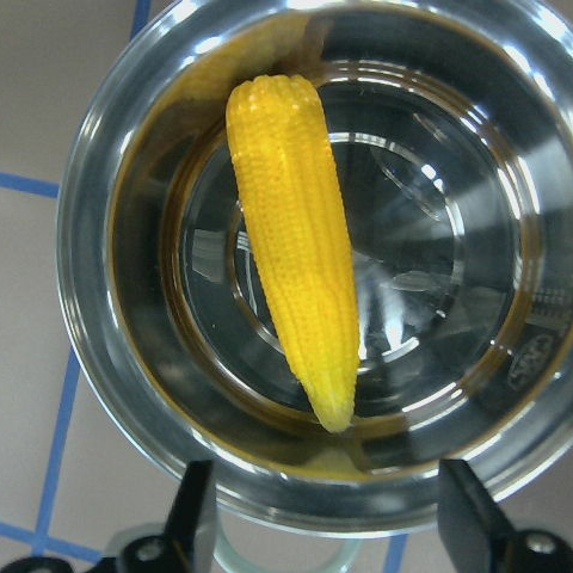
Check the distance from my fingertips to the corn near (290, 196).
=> Distance is 138 mm.
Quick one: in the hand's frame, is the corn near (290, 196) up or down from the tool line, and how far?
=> It's 90 mm up in the gripper's frame.
